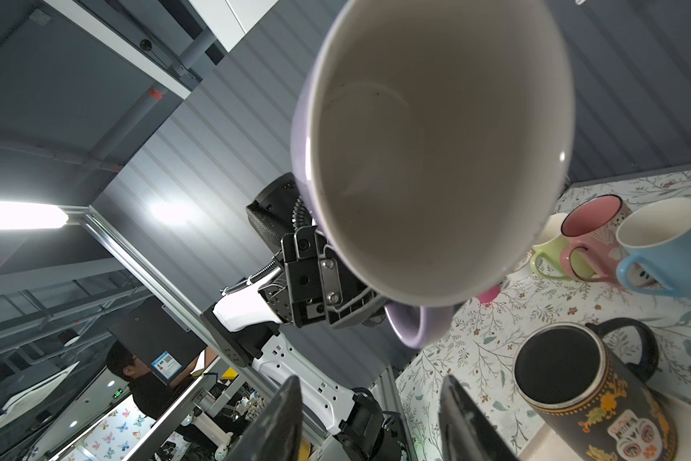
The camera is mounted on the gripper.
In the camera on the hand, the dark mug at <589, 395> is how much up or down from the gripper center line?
down 15.0 centimetres
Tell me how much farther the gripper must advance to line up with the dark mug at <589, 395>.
around 9.7 centimetres
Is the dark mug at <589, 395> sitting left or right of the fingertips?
right
